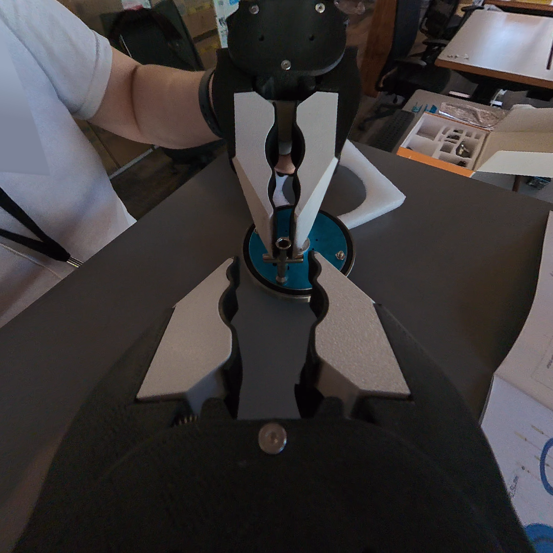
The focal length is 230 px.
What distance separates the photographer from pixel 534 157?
0.750 m

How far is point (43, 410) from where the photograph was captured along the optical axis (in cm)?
15.8

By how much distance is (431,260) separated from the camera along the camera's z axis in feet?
0.700

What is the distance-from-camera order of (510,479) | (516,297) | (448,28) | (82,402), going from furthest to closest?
1. (448,28)
2. (516,297)
3. (82,402)
4. (510,479)

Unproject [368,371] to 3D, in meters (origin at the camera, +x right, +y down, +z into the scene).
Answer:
(0.027, 0.028, 0.068)

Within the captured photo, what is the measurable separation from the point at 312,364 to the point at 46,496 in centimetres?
6.7

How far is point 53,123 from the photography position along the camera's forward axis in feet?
0.823

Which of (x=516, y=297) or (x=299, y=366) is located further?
(x=516, y=297)

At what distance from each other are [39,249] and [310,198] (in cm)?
27.3

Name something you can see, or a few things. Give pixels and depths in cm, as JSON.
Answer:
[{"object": "round cut-out", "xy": [380, 197], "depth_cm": 23.1}, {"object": "open parts box", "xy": [448, 140], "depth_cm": 100.7}, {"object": "dark table", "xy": [434, 269], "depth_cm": 20.9}, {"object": "blue disc", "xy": [327, 239], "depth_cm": 19.6}]

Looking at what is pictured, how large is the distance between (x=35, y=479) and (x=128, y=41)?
2116mm

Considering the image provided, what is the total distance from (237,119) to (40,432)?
0.777ft

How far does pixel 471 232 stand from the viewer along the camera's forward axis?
0.230m

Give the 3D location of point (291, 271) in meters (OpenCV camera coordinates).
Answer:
(0.012, -0.004, 0.181)

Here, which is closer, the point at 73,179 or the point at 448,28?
the point at 73,179

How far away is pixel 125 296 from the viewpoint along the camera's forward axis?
0.661 feet

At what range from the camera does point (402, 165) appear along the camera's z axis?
28.5cm

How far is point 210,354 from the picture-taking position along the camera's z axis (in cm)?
7.3
